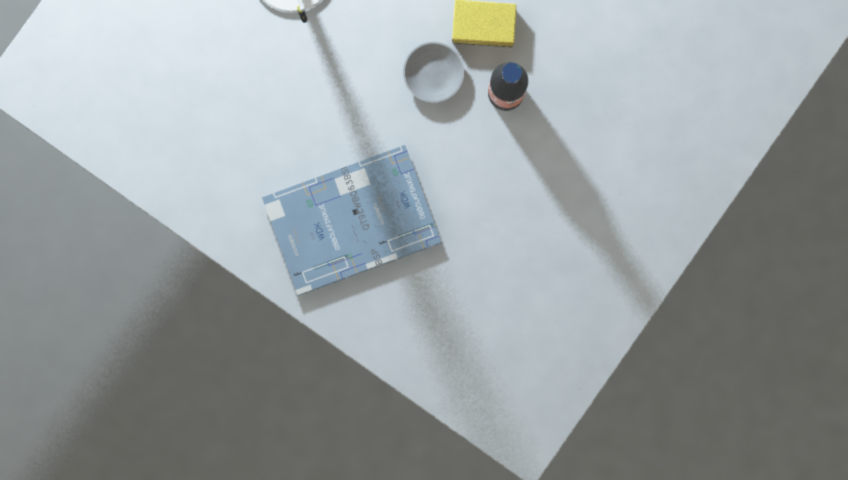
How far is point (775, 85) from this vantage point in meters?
3.186

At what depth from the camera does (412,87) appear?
124.79 inches

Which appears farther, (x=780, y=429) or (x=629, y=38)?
(x=780, y=429)

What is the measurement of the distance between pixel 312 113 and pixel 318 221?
0.594 ft

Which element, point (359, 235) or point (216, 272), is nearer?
point (359, 235)

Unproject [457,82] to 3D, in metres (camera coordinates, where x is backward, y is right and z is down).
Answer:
(-3.170, 0.055, -0.258)

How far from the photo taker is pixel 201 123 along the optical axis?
3185 millimetres

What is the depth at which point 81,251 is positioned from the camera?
389.6 cm

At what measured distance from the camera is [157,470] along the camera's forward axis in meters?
3.870

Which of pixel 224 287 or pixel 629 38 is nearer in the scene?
pixel 629 38

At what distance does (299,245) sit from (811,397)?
1254 mm

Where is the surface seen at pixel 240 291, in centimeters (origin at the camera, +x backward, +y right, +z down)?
(-389.1, -36.9, 10.3)

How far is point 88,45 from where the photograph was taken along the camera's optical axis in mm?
3193

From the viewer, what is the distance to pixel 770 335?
388.2 cm

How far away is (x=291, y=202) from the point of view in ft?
10.355

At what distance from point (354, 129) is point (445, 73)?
0.176 meters

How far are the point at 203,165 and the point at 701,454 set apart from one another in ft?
4.171
